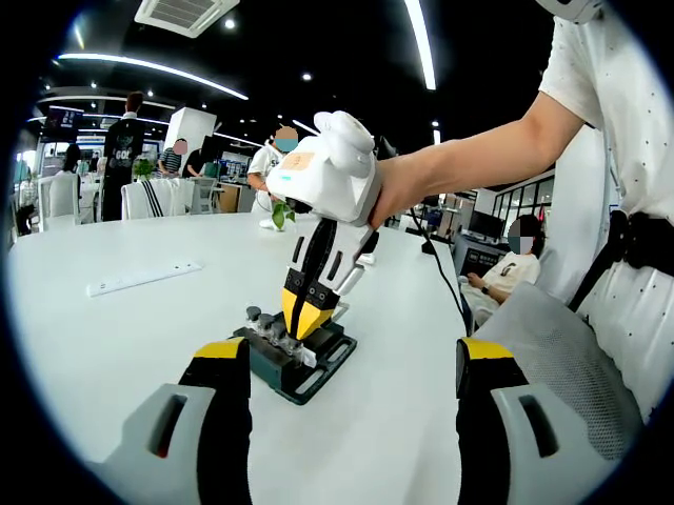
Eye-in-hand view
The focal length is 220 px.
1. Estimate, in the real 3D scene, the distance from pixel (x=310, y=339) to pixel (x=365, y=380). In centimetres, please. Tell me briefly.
approx 9.2 cm
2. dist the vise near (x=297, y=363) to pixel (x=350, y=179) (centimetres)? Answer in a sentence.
The distance is about 19.8 cm.
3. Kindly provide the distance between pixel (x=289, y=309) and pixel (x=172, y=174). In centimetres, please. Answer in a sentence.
That's roughly 404.4 cm.
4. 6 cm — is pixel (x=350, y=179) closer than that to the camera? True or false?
False
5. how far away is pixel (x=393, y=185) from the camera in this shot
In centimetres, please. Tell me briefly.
Estimated at 19.0 cm.
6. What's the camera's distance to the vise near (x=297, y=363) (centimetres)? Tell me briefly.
Roughly 21.9 cm from the viewpoint.
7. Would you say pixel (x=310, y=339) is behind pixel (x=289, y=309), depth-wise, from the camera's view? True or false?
True
